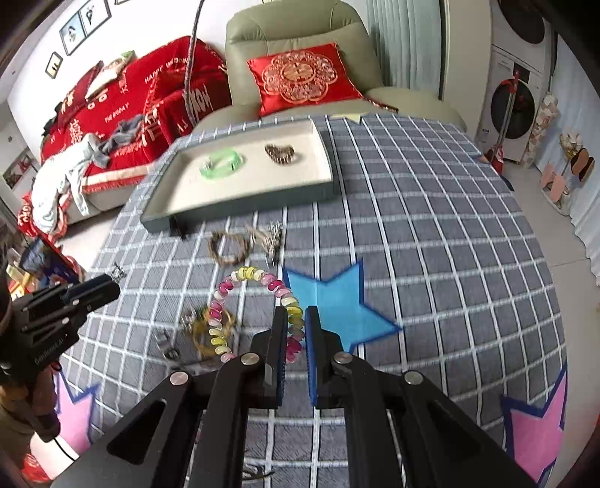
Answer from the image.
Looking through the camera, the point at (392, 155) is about 0.344 m away.
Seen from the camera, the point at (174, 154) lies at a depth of 0.406 m.
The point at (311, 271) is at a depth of 0.245 m.
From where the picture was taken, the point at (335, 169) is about 0.338 m away.
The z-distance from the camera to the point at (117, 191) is 1.058 m.
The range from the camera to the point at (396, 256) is 0.238 m.
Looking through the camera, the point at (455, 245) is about 0.231 m away.
